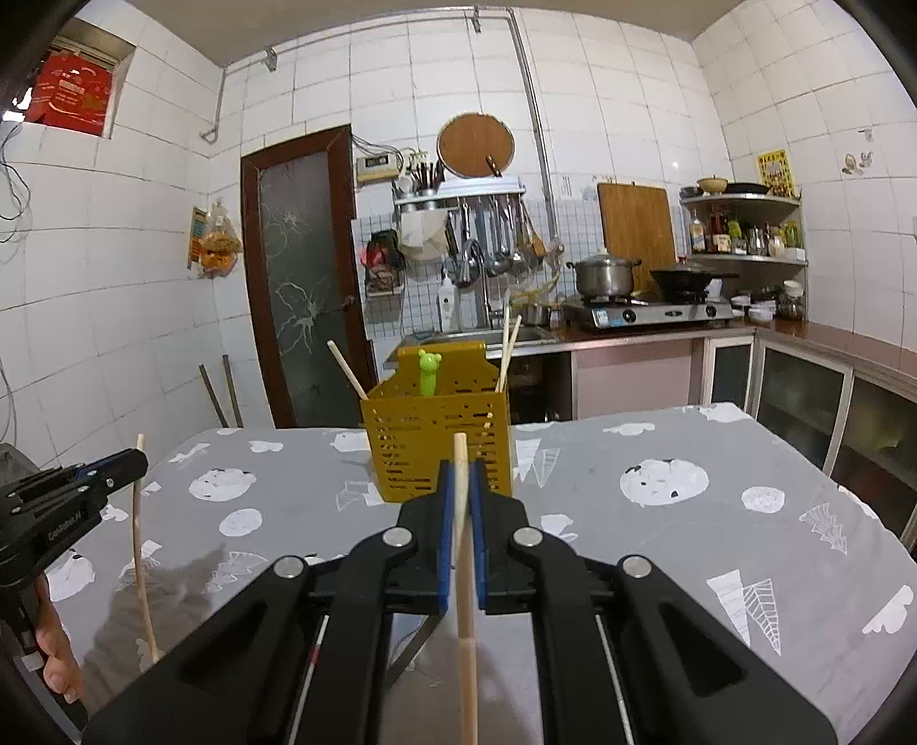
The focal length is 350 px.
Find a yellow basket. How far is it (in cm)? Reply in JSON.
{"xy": [412, 428], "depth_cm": 35.8}
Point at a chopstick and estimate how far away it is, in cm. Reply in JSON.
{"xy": [508, 353], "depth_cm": 39.2}
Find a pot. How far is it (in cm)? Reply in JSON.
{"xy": [603, 275], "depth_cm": 123.9}
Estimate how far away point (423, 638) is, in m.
0.204
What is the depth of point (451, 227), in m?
1.478
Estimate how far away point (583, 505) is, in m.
0.335
